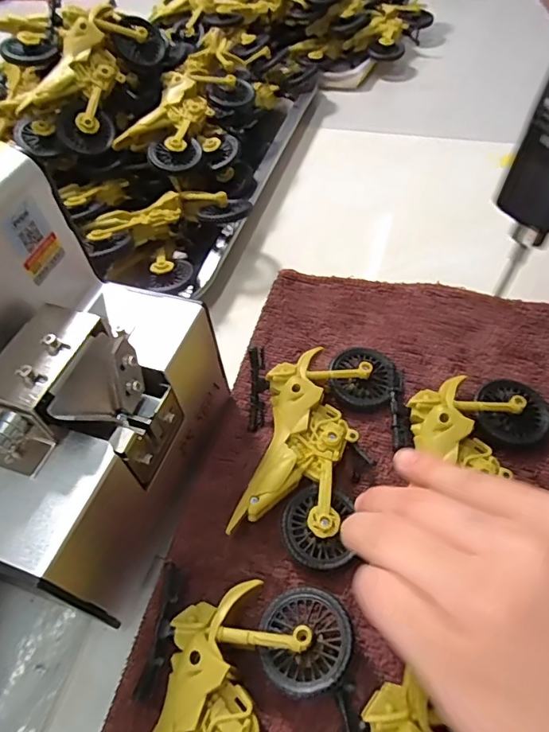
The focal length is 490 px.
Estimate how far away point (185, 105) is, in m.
0.35
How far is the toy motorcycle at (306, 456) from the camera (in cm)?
24.4
